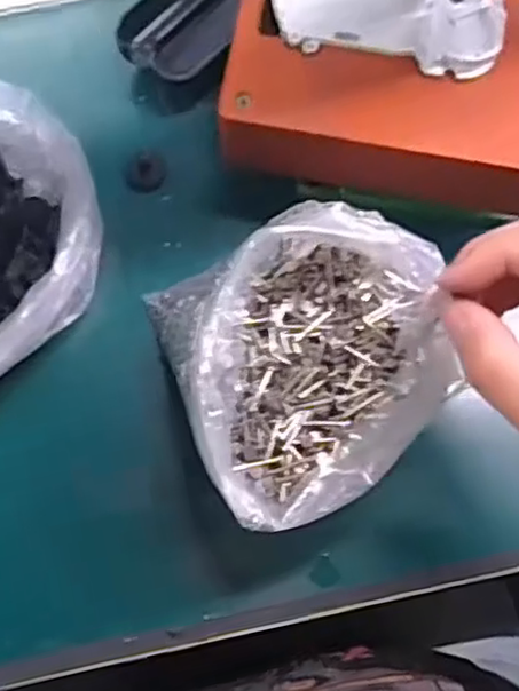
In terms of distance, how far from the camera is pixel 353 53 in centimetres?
35.3

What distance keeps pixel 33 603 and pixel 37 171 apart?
214 mm

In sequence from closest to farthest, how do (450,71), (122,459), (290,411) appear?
(290,411), (450,71), (122,459)

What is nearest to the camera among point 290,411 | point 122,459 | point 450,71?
point 290,411

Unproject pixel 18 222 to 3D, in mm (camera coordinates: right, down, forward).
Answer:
(-116, -58, 370)

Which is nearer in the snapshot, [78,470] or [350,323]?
[350,323]

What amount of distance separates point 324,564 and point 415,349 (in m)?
0.121

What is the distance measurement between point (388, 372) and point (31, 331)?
0.166 m

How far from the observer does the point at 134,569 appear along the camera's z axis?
0.369 m

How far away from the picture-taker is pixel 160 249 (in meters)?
0.401

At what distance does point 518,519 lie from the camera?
346 millimetres

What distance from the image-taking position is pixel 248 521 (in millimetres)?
285

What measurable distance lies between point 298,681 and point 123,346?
19.0 centimetres

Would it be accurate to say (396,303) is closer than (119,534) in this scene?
Yes

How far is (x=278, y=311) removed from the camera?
1.019 ft

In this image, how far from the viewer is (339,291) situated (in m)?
0.308

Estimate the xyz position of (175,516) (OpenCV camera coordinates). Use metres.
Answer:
(-0.042, 0.085, 0.373)

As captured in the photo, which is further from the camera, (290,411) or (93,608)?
(93,608)

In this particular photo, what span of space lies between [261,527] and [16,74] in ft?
0.947

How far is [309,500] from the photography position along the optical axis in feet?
0.954

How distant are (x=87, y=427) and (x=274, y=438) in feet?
0.410

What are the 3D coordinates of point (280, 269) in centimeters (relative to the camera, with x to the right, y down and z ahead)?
(0.8, -3.0, 31.1)

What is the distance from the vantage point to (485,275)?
24.8 centimetres
